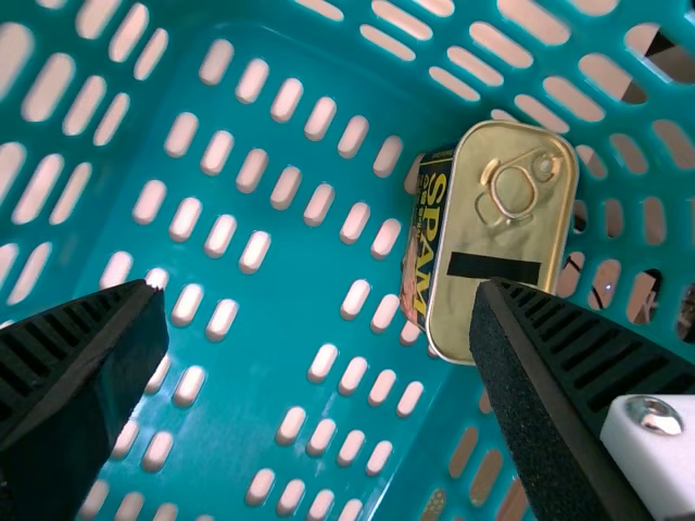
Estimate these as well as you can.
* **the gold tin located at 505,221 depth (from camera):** 7 inches
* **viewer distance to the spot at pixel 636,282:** 7 inches
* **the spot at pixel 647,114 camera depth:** 6 inches
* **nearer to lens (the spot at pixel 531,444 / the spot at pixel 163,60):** The spot at pixel 531,444
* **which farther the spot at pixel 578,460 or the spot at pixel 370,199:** The spot at pixel 370,199
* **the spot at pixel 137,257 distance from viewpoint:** 8 inches
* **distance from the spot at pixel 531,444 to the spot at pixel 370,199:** 6 inches
